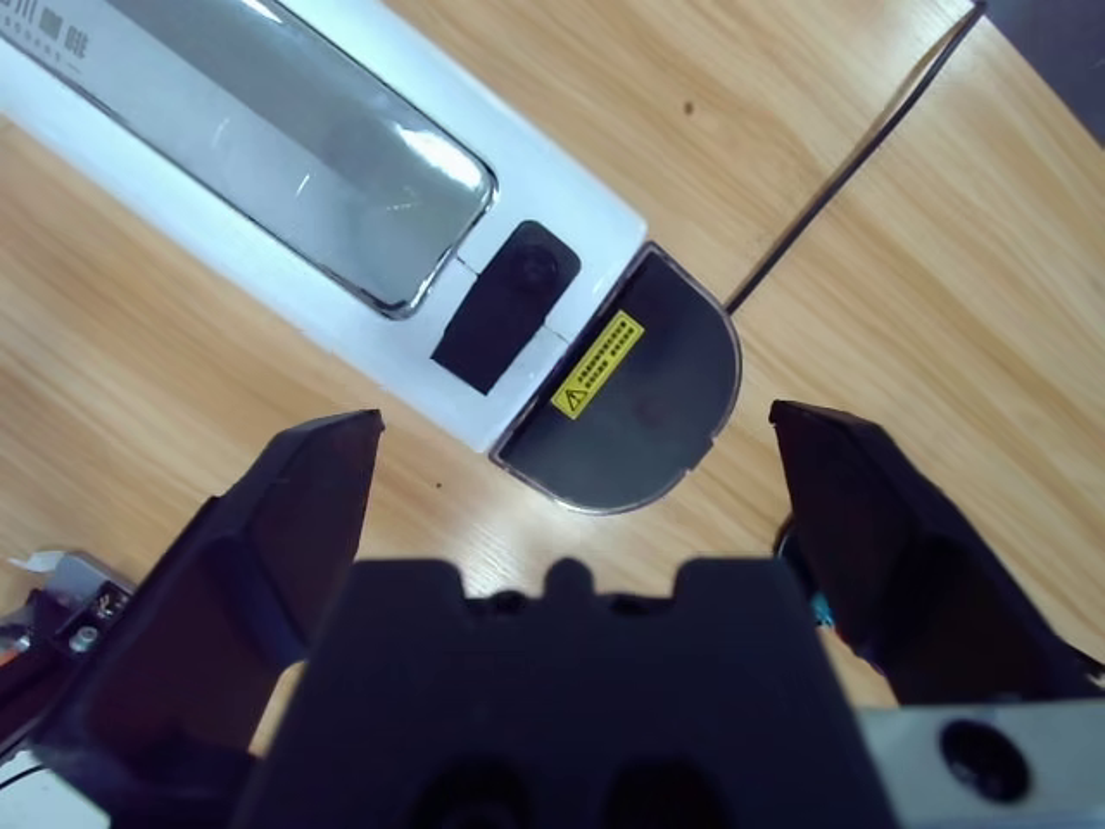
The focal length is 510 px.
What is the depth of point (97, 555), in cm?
36.8
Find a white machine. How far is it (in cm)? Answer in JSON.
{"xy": [301, 139], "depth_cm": 13.4}
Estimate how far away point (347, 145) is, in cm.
13.4
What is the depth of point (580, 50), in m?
0.329
